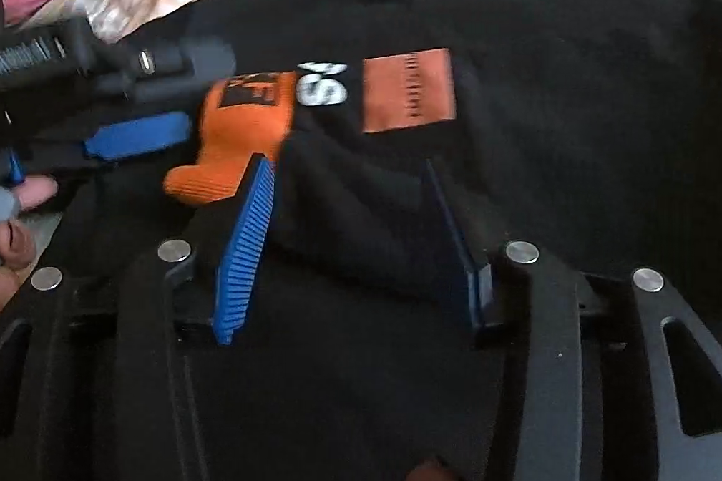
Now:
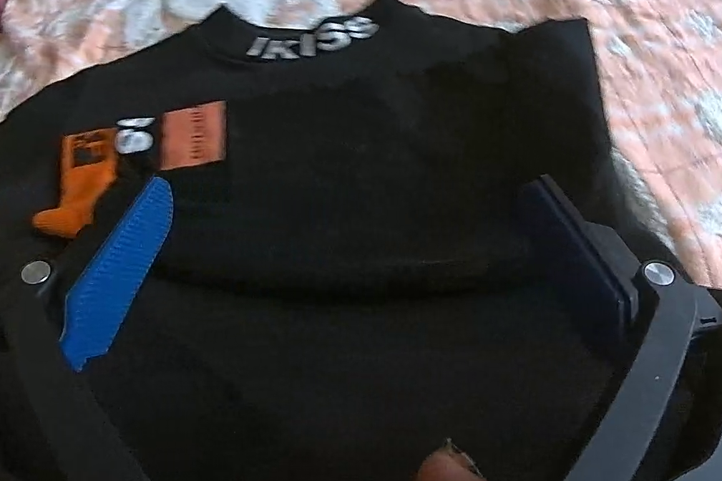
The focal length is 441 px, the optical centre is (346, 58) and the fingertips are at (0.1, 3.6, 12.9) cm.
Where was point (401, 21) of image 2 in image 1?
out of view
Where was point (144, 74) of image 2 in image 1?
[264, 7]
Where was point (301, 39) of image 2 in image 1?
out of view
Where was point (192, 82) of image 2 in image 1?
[325, 15]
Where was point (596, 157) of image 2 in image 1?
out of view
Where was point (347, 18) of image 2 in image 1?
out of view
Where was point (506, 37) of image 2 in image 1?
out of view
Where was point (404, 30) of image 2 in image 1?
out of view
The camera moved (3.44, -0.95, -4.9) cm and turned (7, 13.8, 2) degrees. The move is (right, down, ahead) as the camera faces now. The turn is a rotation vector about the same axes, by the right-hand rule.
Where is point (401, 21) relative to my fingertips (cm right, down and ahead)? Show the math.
In image 1: out of view, so can't triangulate
Depth by eye ≈ 30.8 cm
Right of the camera = (x - centre x) × depth / focal length = (401 - 346) × 30.8 / 441 = 3.8 cm
Down from the camera = (y - centre y) × depth / focal length = (21 - 58) × 30.8 / 441 = -2.6 cm
Offset = (right, down, depth) - fingertips = (3.8, -2.6, 30.8) - (0.1, 3.6, 12.9) = (3.7, -6.2, 17.9) cm
Between the fingers? no
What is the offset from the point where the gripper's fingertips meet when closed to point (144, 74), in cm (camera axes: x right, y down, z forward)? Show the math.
In image 1: (264, 7)
Lens distortion: too large to triangulate
Depth by eye ≈ 31.2 cm
Right of the camera ≈ -15.5 cm
Down from the camera ≈ 1.2 cm
Offset = (right, down, depth) - fingertips = (-15.5, 1.2, 31.2) - (0.1, 3.6, 12.9) = (-15.6, -2.4, 18.3) cm
Between the fingers? no
